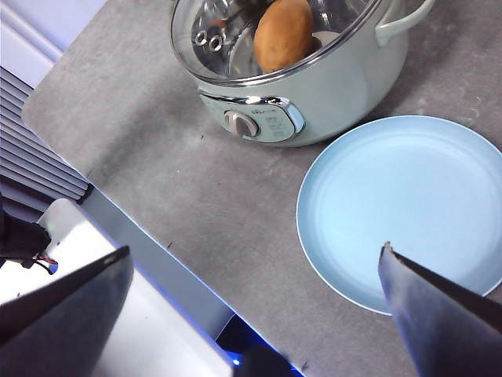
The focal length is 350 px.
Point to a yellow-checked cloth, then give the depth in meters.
Not in the image
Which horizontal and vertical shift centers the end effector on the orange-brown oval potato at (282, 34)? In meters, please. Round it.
right by 0.03; up by 0.09
